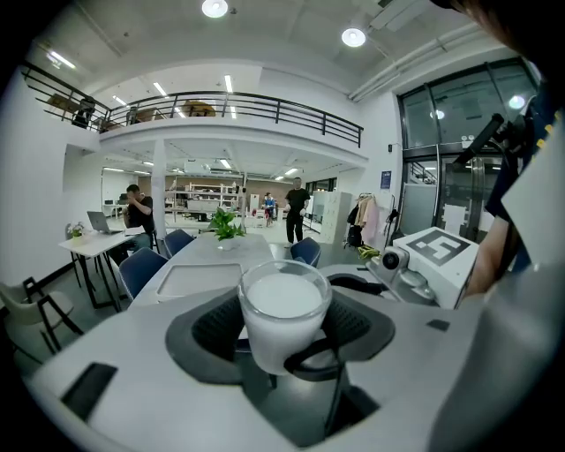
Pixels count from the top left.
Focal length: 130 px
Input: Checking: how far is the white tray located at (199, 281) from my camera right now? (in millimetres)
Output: 569 millimetres
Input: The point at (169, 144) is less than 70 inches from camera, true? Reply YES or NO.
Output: NO
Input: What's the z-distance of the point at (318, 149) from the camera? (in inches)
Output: 121.4 inches
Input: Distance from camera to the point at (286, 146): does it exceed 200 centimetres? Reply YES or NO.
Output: YES
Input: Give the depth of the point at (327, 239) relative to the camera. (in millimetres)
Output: 4670 millimetres
